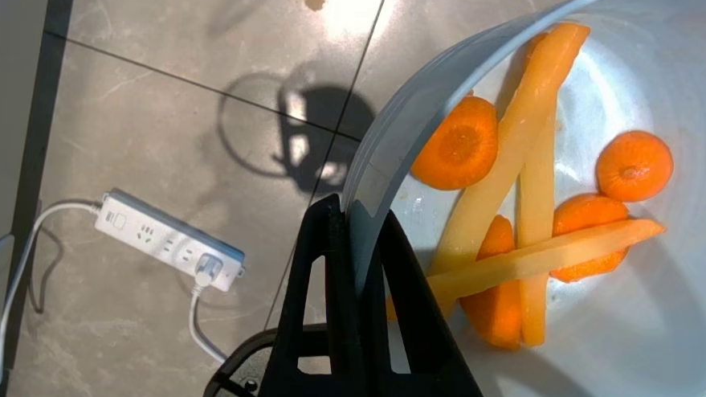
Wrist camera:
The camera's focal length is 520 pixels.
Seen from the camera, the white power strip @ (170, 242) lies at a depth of 74 centimeters.
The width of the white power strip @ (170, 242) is 6 centimeters.
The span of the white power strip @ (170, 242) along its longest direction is 21 centimeters.
